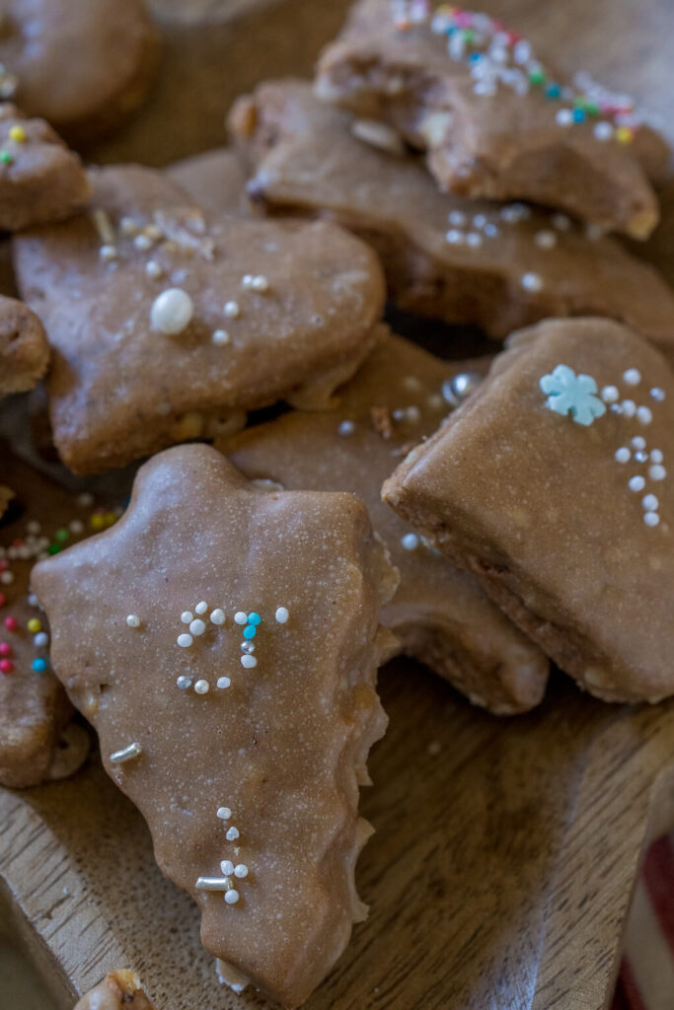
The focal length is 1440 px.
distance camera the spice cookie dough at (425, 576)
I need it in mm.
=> approx. 180 mm
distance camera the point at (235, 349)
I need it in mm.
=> approx. 178 mm
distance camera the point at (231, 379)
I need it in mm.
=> approx. 177 mm
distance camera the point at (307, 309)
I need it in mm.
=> approx. 179 mm
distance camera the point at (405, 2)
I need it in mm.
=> approx. 208 mm
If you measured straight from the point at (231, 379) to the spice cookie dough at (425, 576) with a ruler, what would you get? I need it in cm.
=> approx. 3.4 cm
